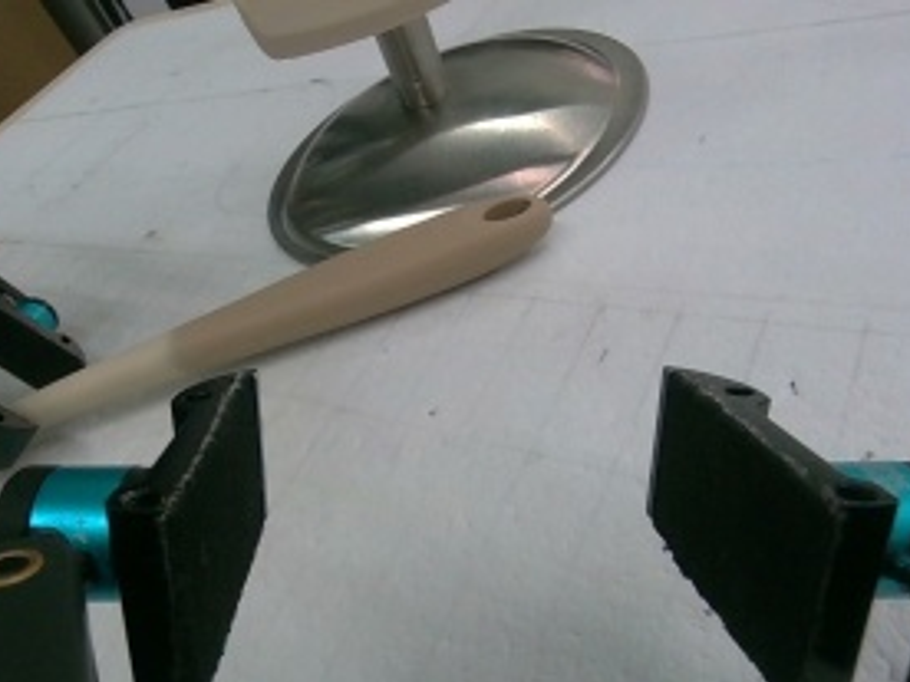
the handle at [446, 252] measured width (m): 0.018
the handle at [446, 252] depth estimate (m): 0.203
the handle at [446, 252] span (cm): 17.5
